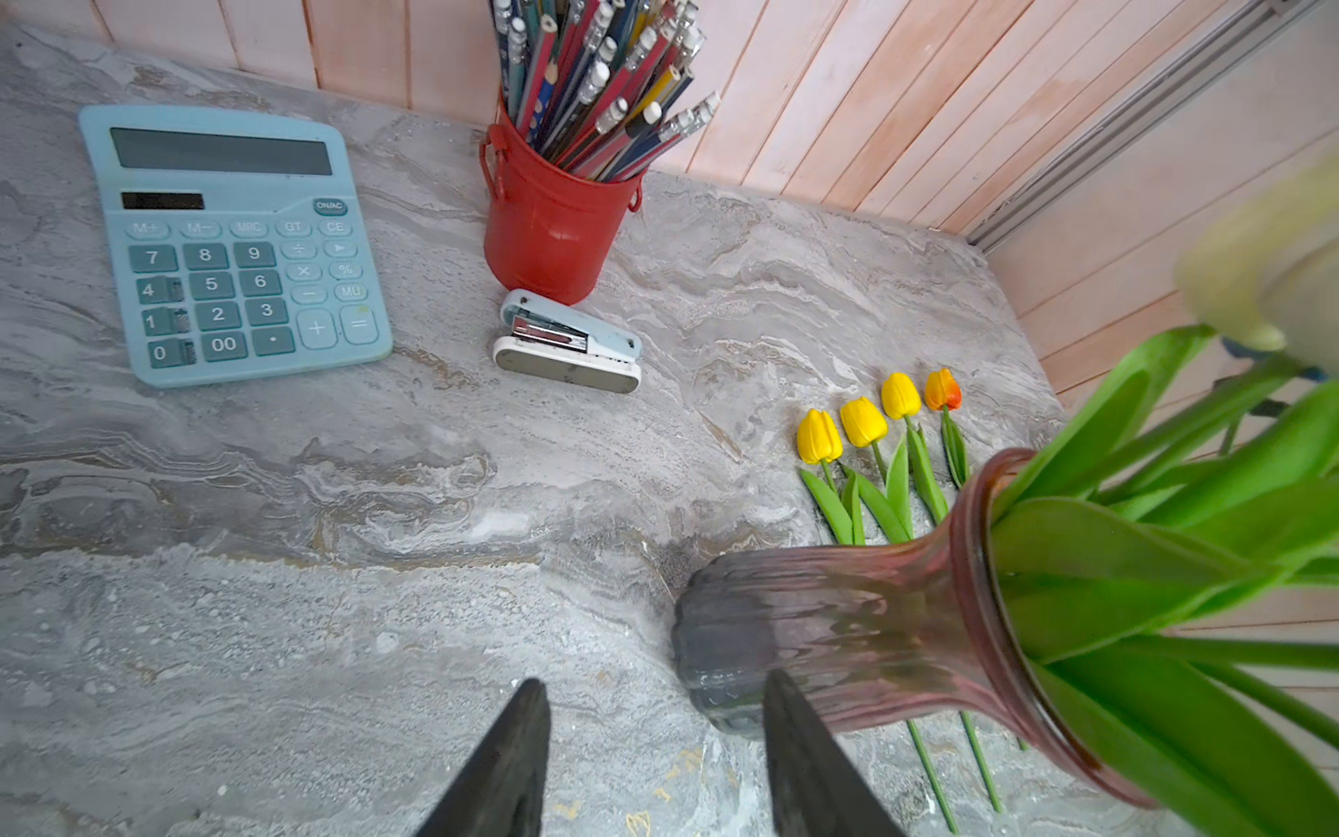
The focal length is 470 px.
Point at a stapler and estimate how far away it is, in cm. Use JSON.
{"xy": [560, 344], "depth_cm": 32.1}
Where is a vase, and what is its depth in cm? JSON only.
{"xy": [886, 629], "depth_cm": 17.6}
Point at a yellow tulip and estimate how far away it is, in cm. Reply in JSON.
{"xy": [816, 440], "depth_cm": 39.4}
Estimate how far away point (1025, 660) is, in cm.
12.2
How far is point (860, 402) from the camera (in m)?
0.43
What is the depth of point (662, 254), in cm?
43.1
